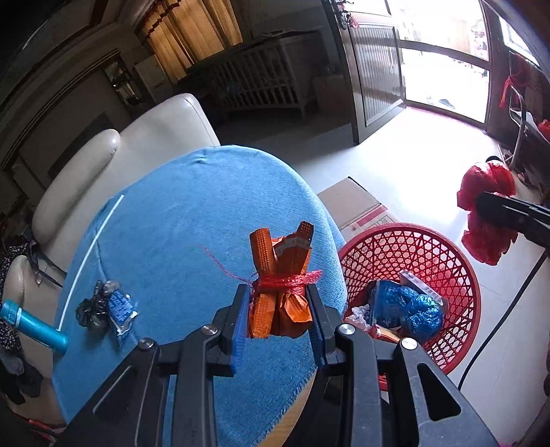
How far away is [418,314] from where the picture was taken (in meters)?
0.23

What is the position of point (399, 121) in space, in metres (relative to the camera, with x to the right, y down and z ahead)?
(1.098, -1.004, 1.410)

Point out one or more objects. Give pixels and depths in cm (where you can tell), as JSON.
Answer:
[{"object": "cardboard box", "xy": [358, 206], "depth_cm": 49.9}, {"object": "red mesh basket", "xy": [443, 261]}, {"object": "blue packet", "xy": [121, 308], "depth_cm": 26.9}, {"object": "white straw", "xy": [90, 247]}, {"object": "cream armchair", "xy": [113, 162], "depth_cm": 58.7}, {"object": "blue cloth table", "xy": [179, 220], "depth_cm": 38.5}]

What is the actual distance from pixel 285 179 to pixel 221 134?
229.1cm

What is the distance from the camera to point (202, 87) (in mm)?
2383

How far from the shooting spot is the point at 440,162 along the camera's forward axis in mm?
1027

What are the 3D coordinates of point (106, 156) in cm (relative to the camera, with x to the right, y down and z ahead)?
(-61.6, -29.2, 54.7)

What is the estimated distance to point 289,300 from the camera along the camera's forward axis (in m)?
0.11

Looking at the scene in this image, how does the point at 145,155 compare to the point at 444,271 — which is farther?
the point at 145,155

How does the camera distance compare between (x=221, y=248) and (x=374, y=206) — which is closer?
(x=221, y=248)

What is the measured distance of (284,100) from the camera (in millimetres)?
1667

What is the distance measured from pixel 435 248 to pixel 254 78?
2.11m

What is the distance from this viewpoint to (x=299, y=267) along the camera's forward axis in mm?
116

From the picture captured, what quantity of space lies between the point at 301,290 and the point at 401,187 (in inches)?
47.07

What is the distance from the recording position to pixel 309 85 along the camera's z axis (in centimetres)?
155.5

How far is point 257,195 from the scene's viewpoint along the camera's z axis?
0.35 metres

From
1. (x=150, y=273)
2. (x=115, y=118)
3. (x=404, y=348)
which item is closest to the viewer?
(x=404, y=348)

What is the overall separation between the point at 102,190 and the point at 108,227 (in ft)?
0.69
